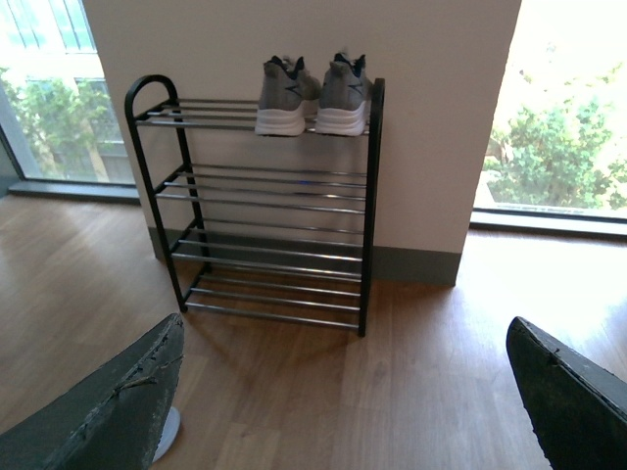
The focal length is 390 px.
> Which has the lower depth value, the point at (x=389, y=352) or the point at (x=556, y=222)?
point at (x=389, y=352)
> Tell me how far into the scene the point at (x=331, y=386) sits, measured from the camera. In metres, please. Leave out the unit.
0.819
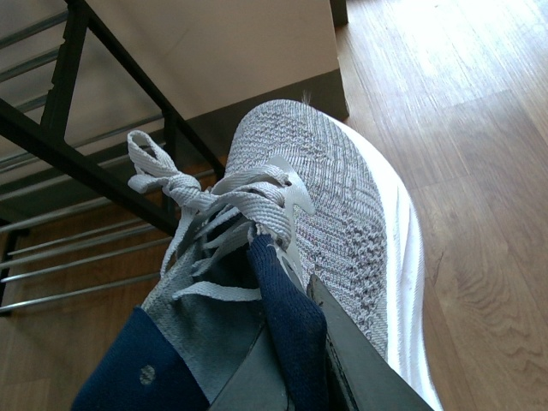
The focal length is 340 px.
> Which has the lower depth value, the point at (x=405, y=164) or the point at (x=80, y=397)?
point at (x=80, y=397)
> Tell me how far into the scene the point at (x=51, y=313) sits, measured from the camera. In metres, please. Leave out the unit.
0.797
